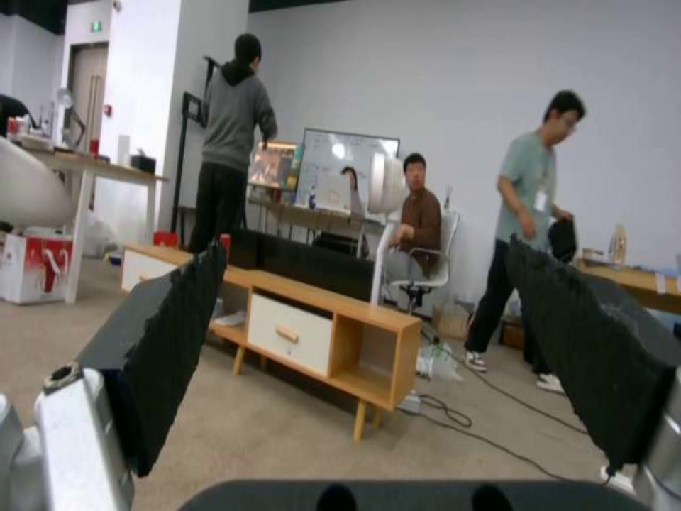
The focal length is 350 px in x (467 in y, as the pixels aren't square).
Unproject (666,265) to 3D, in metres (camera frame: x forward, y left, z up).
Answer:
(3.221, -3.062, -0.051)

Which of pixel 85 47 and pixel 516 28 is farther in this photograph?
pixel 85 47

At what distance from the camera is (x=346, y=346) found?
1.53 meters

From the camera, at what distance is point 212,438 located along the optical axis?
3.972ft

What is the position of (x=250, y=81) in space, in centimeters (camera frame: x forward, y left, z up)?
(258.5, 66.6, 98.5)

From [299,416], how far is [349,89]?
13.374 feet

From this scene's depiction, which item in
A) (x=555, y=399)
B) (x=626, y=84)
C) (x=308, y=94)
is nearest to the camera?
(x=555, y=399)

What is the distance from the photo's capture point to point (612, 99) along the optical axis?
3452 millimetres

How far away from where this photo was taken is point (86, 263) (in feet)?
10.76

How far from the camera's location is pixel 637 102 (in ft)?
11.03

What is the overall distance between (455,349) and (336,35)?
3.72 m

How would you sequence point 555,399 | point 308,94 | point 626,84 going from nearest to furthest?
point 555,399 < point 626,84 < point 308,94

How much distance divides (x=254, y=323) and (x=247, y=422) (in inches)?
15.50

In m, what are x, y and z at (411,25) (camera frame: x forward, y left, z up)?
(4.451, -0.937, 2.251)

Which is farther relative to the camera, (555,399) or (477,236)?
(477,236)

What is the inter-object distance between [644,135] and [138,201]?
16.966ft

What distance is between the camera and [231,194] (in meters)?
2.58

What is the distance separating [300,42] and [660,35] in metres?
4.22

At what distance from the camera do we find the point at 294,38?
17.331 feet

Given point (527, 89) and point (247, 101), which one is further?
point (527, 89)

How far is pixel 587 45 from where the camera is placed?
356.6 cm

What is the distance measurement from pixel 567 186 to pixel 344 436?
3438 millimetres

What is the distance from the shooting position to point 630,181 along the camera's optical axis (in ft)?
11.04
